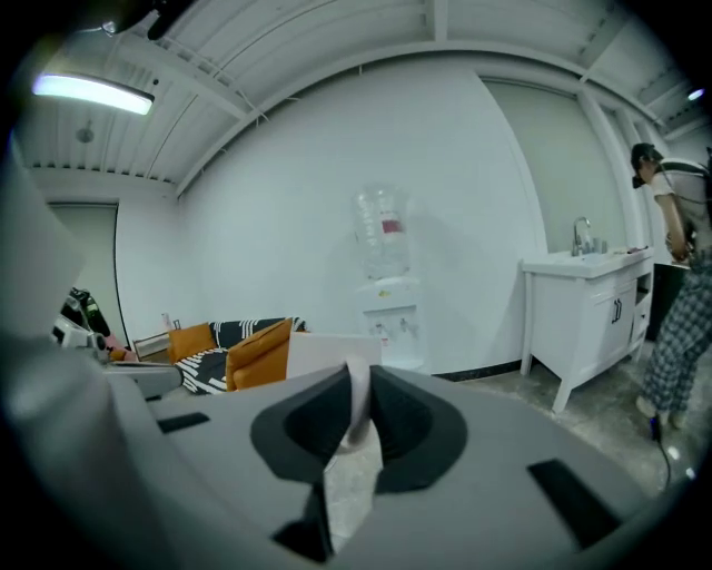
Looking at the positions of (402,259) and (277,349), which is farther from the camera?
(277,349)

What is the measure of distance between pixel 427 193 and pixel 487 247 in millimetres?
503

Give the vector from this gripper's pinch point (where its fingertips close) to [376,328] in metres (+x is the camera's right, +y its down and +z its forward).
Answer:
(0.093, 0.154, 0.664)

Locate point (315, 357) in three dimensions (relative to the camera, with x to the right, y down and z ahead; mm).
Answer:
(-32, 55, 118)

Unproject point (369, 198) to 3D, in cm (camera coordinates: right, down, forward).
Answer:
(5.6, -41.2, 75.4)

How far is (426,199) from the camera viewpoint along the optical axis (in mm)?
947

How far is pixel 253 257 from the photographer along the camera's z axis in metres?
1.443

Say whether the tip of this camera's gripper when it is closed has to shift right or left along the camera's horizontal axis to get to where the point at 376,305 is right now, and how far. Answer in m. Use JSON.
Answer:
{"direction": "right", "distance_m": 0.089}

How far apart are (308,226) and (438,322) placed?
1153 millimetres

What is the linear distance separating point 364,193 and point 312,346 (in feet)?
2.666

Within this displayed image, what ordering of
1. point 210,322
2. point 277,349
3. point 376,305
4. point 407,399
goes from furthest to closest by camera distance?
1. point 210,322
2. point 277,349
3. point 376,305
4. point 407,399

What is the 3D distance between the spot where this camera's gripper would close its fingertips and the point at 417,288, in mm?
634

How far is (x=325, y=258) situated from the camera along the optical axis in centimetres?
120.8

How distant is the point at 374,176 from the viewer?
1.020m

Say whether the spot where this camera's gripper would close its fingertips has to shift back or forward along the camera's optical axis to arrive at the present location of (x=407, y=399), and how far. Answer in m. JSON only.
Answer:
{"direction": "back", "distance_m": 0.035}

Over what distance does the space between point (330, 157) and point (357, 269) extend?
890 mm

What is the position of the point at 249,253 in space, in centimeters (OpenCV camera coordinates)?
(-104.8, -30.4, 145.0)

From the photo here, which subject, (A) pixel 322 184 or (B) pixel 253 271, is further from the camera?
(B) pixel 253 271

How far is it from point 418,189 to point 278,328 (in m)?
1.295

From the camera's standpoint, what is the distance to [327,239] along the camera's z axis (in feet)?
3.880

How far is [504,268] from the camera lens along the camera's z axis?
85.2 cm

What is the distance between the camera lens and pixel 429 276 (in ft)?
3.305

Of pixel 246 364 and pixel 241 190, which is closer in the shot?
pixel 246 364

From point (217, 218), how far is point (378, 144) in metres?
1.950

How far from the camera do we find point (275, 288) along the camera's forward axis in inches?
55.08

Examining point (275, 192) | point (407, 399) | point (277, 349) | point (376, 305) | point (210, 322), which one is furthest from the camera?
point (210, 322)

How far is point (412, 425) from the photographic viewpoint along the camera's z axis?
0.215ft
